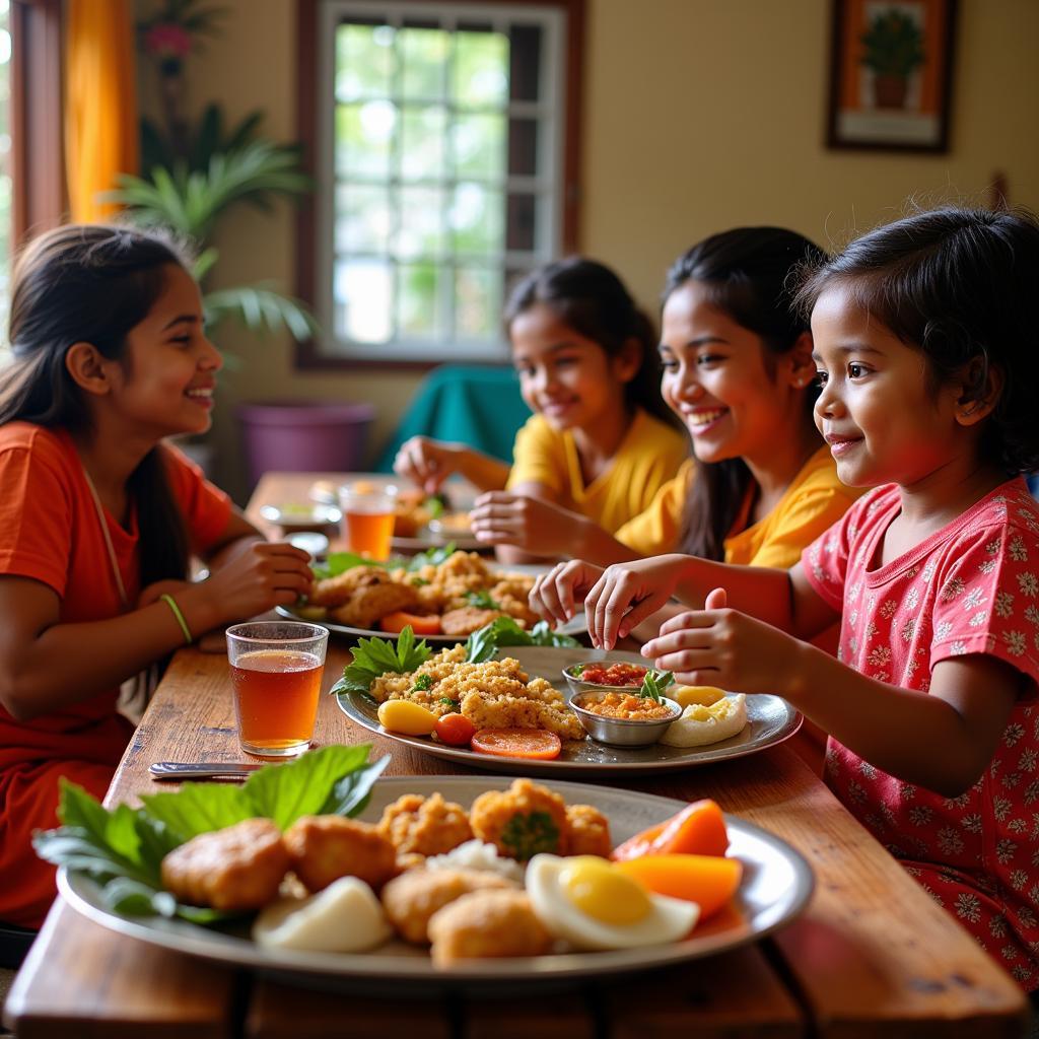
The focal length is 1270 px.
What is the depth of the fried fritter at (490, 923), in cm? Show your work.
Edges: (430, 951), (551, 935)
Physical span ≈ 7.1 cm
Span in pixels = √((551 - 430)² + (951 - 935)²) = 122 px
Depth = focal length · physical span / span in pixels = 1270 · 7.1 / 122 = 73.9 cm
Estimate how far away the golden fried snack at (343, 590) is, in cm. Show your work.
Edges: (308, 603), (387, 572)
Physical span ≈ 11.7 cm
Span in pixels = √((387 - 308)² + (603 - 572)²) = 85 px
Depth = focal length · physical span / span in pixels = 1270 · 11.7 / 85 = 174.8 cm
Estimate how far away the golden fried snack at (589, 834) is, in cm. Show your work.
Edges: (589, 805), (589, 855)
Physical span ≈ 3.5 cm
Span in pixels = 855 - 805 = 50 px
Depth = focal length · physical span / span in pixels = 1270 · 3.5 / 50 = 88.9 cm
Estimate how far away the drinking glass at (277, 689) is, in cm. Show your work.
Edges: (277, 620), (277, 758)
Physical span ≈ 13.4 cm
Span in pixels = 758 - 620 = 138 px
Depth = focal length · physical span / span in pixels = 1270 · 13.4 / 138 = 123.3 cm
